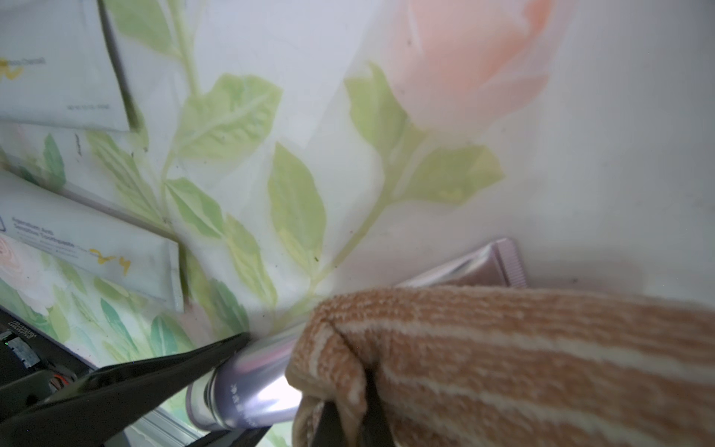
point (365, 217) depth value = 93mm
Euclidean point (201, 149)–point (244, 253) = 47mm
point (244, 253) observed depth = 123mm
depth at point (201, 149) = 109mm
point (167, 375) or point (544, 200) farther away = Point (167, 375)
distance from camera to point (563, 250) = 74mm
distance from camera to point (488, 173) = 74mm
